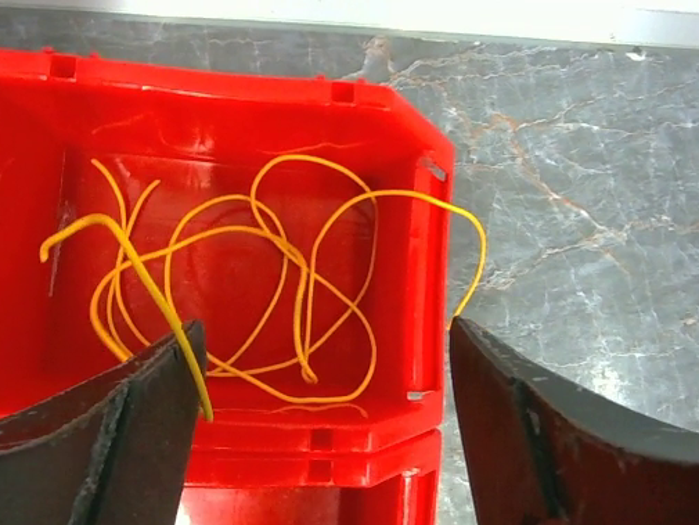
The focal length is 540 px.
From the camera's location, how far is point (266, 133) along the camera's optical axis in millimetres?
204

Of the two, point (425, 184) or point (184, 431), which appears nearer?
point (184, 431)

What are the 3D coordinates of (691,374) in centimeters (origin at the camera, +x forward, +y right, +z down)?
(28.1, 17.5, 5.8)

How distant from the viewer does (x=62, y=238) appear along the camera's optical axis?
227 mm

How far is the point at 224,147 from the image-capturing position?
22.2cm

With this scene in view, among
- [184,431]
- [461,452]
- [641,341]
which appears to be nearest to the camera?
[184,431]

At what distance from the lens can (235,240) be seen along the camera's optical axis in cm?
24.3

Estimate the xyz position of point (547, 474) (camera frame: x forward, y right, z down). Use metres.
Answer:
(0.083, 0.030, 0.032)

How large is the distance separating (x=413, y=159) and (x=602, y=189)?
0.415 feet

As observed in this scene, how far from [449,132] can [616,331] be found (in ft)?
0.430

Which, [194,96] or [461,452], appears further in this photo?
[461,452]

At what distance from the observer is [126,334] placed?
23.2 centimetres

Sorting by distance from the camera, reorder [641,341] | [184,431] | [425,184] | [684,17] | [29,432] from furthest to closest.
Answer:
[684,17] > [641,341] > [425,184] > [184,431] > [29,432]

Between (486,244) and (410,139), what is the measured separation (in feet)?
0.294

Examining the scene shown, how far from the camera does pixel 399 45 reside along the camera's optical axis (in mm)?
267

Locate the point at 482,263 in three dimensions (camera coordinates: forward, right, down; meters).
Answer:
(0.265, 0.064, 0.001)

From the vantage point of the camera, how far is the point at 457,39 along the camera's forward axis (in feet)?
0.907

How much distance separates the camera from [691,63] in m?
0.295

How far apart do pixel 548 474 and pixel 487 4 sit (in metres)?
0.266

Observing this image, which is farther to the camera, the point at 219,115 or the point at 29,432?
the point at 219,115

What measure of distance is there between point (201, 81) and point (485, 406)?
5.18 inches

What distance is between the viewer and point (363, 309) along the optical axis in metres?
0.249

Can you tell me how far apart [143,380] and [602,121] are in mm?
267
